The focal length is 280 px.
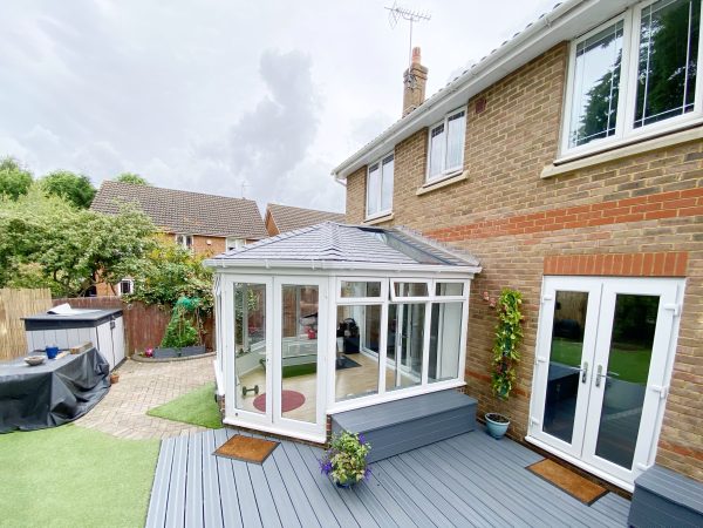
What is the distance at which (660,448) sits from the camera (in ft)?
10.3

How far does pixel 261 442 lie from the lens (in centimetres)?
448

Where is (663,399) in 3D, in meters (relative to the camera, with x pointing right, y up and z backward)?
(3.51, -1.52, -3.12)

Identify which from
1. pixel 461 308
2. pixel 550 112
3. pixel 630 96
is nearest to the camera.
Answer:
pixel 630 96

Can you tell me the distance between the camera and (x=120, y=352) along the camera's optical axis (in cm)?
877

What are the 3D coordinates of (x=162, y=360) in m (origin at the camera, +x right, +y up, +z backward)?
(-6.16, -3.15, -9.02)

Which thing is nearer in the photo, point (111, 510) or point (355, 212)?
point (111, 510)

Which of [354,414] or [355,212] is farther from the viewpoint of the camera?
[355,212]

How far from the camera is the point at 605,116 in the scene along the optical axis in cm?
370

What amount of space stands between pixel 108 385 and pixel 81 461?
3453 millimetres

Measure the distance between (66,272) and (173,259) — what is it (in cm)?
382

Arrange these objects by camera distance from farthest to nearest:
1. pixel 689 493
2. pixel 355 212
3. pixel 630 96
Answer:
pixel 355 212
pixel 630 96
pixel 689 493

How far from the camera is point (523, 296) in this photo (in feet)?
14.9

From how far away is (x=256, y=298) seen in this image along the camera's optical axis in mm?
4977

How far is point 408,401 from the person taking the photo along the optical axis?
4852 mm

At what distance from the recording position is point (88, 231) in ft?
35.8

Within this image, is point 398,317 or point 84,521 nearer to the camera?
point 84,521

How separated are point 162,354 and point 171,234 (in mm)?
12446

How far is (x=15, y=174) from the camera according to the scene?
26.6 meters

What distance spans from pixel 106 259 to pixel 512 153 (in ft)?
47.6

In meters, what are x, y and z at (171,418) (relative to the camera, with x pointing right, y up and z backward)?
(-3.48, -2.98, -5.36)

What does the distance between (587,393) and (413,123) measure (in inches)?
234

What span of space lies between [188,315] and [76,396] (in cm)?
444
